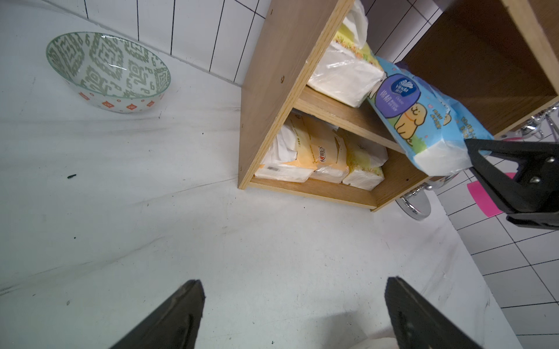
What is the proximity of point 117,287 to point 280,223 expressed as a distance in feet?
0.652

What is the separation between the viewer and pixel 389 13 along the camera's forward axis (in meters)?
0.414

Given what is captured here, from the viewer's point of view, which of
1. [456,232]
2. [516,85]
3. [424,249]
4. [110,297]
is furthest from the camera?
[456,232]

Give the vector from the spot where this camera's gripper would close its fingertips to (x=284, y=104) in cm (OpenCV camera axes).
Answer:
(-0.5, -11.9, 10.8)

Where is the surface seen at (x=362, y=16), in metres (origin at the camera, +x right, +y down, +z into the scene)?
(0.071, -0.144, 0.189)

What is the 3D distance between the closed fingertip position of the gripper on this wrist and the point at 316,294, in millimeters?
218

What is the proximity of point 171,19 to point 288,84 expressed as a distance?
0.344m

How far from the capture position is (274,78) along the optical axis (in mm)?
248

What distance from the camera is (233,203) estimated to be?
29.1cm

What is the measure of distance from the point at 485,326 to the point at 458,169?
48.0 centimetres

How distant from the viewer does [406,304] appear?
0.249 ft

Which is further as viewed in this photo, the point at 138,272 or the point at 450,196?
the point at 450,196

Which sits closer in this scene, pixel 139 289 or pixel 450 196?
pixel 139 289

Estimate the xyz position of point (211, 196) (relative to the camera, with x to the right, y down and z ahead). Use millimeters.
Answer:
(-111, 28, 280)

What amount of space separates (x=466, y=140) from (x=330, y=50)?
0.517 feet

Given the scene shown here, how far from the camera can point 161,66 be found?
292 millimetres

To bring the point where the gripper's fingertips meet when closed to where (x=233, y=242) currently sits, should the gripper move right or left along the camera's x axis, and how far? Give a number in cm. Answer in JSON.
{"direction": "left", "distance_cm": 7.4}

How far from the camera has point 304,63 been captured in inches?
6.96

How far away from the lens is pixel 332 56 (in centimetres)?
19.7

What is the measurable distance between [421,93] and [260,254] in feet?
0.860

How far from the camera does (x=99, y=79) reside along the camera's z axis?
27.3cm

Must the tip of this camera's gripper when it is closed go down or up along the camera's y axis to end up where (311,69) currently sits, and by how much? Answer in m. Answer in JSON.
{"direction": "up", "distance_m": 0.140}

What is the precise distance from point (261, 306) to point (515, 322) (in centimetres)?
75.8

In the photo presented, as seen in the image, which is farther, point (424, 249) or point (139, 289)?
point (424, 249)

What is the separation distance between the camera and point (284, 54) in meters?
0.231

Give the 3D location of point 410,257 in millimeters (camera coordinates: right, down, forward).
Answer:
(267, 169, 431)

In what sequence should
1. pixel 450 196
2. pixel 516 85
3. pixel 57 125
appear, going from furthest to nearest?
pixel 450 196
pixel 516 85
pixel 57 125
